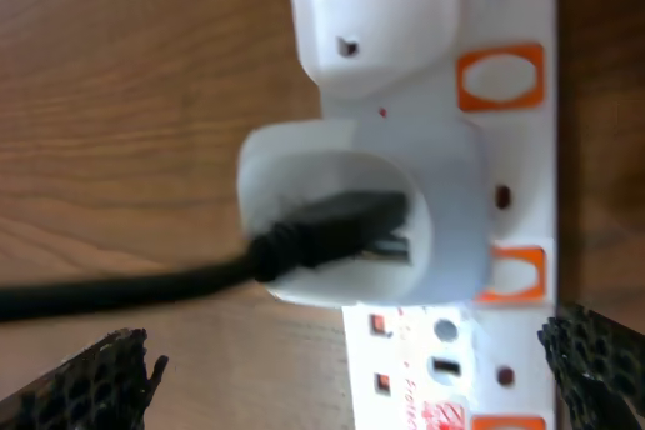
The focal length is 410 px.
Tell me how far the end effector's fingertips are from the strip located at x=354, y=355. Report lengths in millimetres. Estimated at 56 millimetres.
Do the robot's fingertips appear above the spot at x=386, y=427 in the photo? Yes.
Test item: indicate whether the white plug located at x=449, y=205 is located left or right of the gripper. Looks like right.
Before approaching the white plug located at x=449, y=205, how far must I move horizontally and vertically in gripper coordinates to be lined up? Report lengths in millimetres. You'd move 25 millimetres right and 35 millimetres up.
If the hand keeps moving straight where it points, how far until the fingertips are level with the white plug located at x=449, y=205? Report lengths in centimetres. 0.6 centimetres more.
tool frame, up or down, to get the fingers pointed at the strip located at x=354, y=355 The gripper should go down.
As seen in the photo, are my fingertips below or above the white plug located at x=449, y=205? The fingertips appear below the white plug located at x=449, y=205 in the photo.
